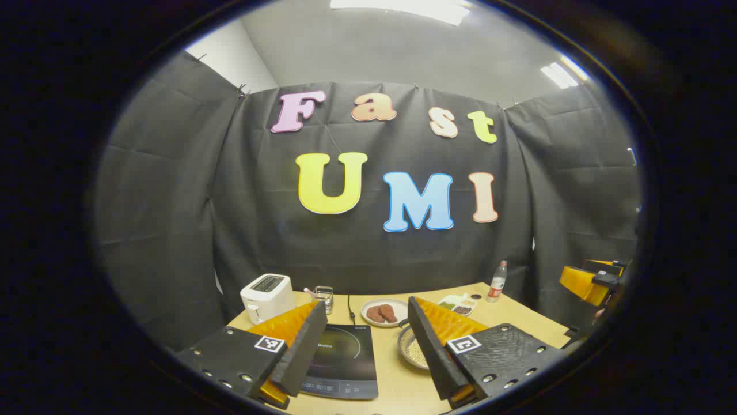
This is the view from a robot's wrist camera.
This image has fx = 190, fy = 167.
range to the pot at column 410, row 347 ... 436 mm
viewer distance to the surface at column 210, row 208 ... 801 mm
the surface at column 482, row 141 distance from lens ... 950 mm
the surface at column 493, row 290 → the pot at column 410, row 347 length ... 518 mm
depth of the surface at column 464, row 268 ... 937 mm
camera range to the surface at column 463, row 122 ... 947 mm
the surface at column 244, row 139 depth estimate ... 852 mm
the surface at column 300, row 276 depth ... 878 mm
